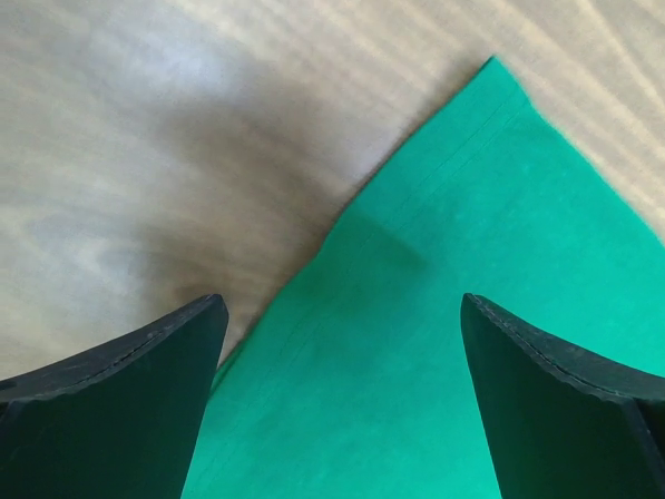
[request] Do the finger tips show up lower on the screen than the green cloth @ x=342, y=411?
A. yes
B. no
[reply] B
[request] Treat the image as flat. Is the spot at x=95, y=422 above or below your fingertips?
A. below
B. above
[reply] A
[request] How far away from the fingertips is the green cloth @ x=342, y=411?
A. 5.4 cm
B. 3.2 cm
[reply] A
